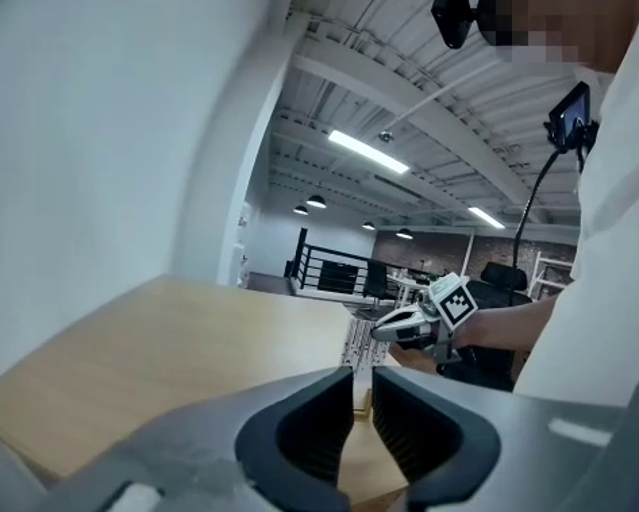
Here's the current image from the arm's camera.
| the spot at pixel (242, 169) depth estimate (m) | 1.35 |
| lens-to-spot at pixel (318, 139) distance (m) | 3.56 |
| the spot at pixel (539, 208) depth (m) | 2.74 |
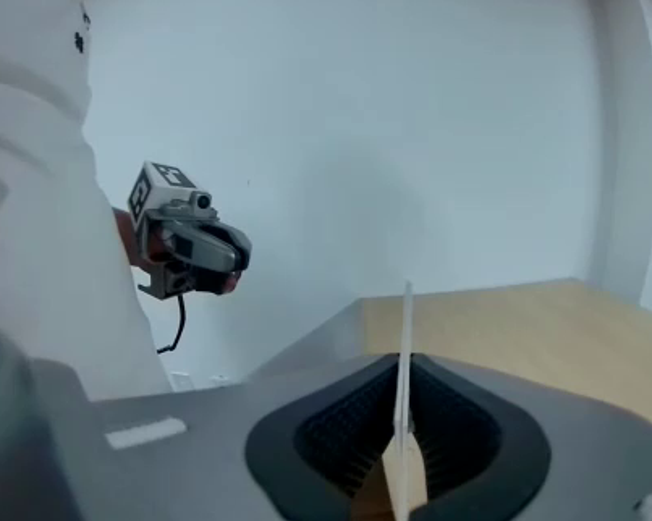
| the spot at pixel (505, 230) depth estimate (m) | 0.75 |
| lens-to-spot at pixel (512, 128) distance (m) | 0.65 |
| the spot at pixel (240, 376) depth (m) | 1.02 |
